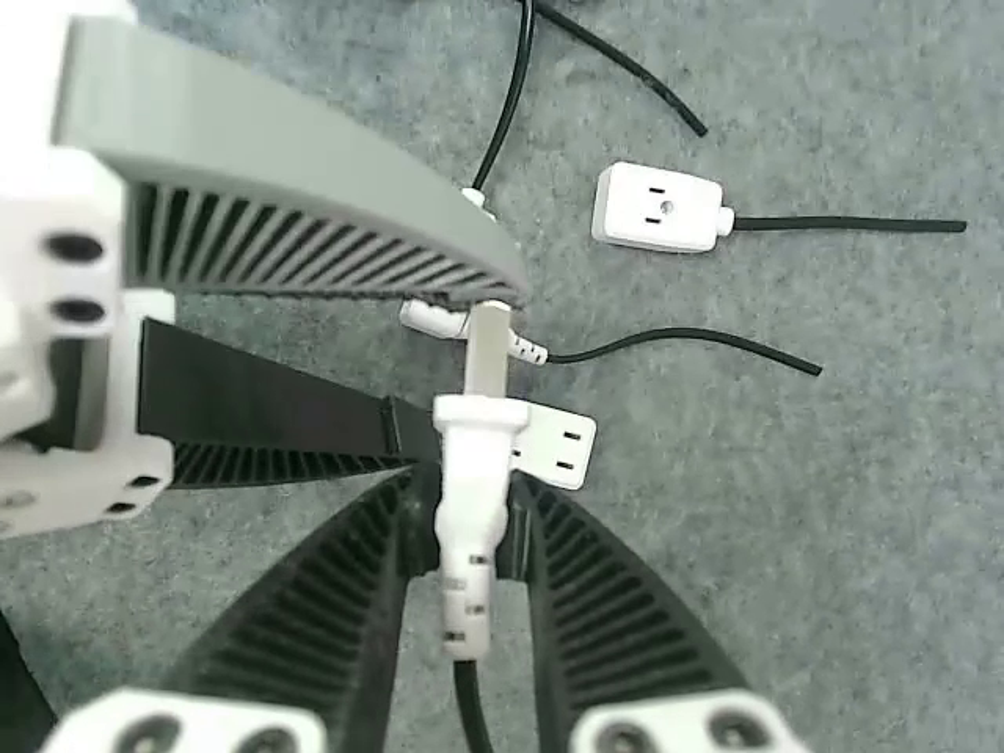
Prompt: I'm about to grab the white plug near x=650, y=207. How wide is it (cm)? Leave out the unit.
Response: 3.2

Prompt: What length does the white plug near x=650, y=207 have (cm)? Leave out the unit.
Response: 5.9

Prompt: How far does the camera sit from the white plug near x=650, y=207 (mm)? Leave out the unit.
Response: 285

